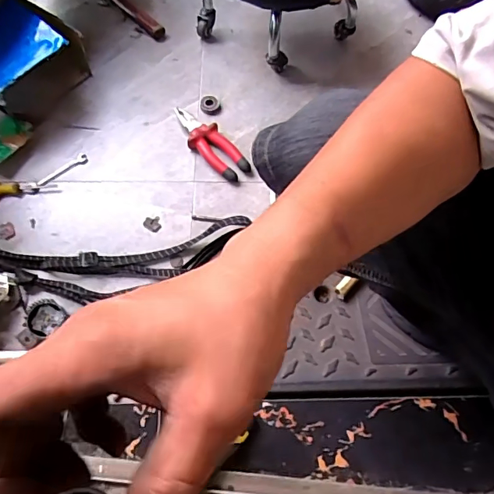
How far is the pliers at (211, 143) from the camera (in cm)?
87.7
